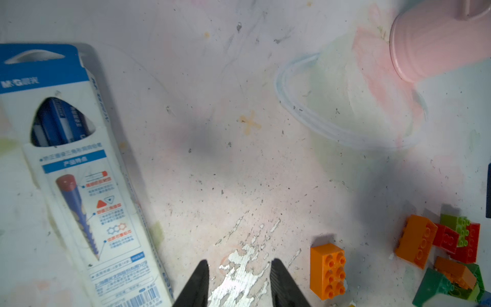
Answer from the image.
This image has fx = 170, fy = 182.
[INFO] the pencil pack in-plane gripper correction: left by 12.2 centimetres, then up by 7.5 centimetres
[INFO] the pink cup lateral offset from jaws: right by 22.3 centimetres
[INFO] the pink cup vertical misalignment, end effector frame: up by 12.2 centimetres
